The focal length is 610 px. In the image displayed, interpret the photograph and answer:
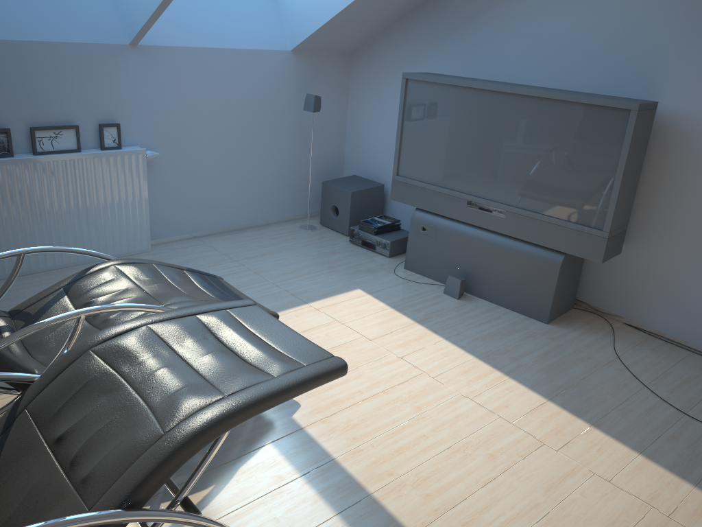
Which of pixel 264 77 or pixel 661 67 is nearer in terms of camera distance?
pixel 661 67

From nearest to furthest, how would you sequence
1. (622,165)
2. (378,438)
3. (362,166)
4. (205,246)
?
(378,438), (622,165), (205,246), (362,166)

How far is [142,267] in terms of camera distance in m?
3.04

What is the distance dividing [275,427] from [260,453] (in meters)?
0.19

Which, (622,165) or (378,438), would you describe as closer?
(378,438)

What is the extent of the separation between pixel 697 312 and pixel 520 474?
1.89 metres

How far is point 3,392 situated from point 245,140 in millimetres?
3249

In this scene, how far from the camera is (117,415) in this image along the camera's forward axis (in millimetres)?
1790

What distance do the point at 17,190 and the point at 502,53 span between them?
3.45 metres

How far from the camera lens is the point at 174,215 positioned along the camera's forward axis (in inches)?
192

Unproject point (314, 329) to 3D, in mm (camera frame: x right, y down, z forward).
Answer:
(-223, 402, 3696)

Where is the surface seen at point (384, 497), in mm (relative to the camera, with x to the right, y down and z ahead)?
(132, 929, 2418)

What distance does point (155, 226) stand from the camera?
15.7 feet

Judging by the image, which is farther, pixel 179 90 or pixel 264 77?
pixel 264 77

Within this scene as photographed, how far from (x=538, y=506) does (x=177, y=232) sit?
11.6ft

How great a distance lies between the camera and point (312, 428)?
279 cm

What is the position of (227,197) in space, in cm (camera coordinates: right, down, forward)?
(-105, -56, 515)

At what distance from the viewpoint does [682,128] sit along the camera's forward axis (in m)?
3.59

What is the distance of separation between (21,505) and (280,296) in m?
2.48

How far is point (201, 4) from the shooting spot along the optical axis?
15.3 feet

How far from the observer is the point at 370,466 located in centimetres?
258

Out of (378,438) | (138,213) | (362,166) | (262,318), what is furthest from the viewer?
(362,166)

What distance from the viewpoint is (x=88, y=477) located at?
64.3 inches
